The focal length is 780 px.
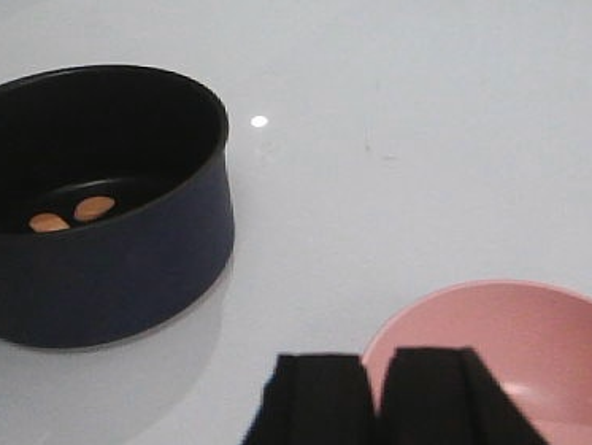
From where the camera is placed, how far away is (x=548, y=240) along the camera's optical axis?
47.3cm

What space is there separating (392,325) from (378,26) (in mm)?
448

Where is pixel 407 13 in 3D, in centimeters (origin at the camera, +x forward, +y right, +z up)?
(74.8, 10.8, 20.3)

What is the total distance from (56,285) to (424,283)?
19.9 cm

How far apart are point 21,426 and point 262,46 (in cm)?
41.9

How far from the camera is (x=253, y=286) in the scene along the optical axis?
45.9 cm

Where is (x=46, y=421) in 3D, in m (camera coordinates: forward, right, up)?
(0.395, -0.120, -0.096)

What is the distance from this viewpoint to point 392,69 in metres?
0.660

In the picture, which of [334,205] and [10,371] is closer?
[10,371]

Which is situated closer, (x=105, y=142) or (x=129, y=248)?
(x=129, y=248)

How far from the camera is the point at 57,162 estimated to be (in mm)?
522

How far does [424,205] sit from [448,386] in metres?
0.415

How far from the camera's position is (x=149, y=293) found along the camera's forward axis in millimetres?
415

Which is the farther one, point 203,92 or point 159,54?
point 159,54

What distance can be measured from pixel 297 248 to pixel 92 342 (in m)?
0.131

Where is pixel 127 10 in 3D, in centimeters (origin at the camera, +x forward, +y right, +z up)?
(79.2, -16.7, 21.1)

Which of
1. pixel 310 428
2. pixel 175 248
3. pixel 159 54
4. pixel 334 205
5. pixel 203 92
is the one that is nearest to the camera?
pixel 310 428

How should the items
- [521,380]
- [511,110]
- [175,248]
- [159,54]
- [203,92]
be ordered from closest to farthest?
[521,380] → [175,248] → [203,92] → [511,110] → [159,54]

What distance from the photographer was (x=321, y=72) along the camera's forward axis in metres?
0.666

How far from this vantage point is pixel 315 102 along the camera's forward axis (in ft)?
2.050

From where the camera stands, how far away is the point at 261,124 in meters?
0.604

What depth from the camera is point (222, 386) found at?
1.321 ft

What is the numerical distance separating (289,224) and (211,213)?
8.5 centimetres
